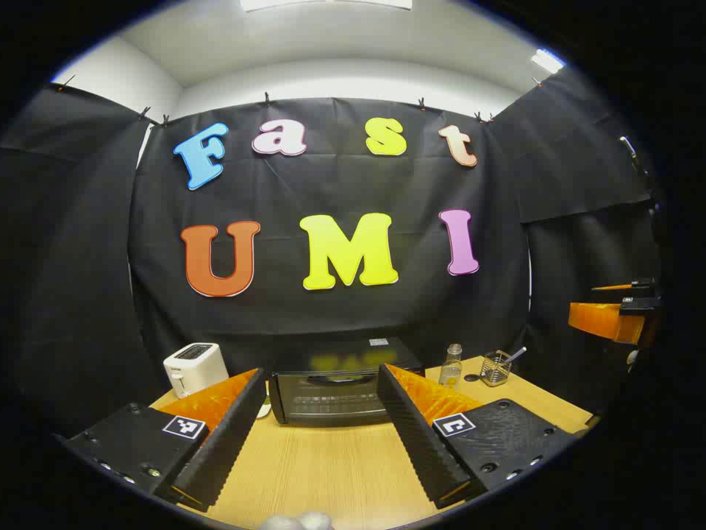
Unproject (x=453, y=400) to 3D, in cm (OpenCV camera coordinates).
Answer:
(5.2, 7.3, 8.9)

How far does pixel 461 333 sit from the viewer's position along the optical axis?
2.660ft

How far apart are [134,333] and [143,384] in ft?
0.783

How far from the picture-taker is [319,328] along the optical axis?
72.2cm

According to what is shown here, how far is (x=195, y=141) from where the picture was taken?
692mm

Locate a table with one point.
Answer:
[333, 471]

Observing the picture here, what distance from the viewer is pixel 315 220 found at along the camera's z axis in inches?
30.18

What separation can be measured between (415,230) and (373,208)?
17.3 cm

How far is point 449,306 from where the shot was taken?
2.654ft

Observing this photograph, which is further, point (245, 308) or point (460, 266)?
point (460, 266)

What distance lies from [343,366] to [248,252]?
51.7 centimetres

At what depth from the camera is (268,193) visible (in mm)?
752

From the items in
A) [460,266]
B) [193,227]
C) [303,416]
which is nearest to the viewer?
[303,416]

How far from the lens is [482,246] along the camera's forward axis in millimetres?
855

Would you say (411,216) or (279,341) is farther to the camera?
(411,216)

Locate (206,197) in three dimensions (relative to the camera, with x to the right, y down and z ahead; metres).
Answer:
(-0.528, -0.289, 0.707)

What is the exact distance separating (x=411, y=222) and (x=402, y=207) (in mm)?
72

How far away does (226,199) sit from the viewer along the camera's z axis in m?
0.723
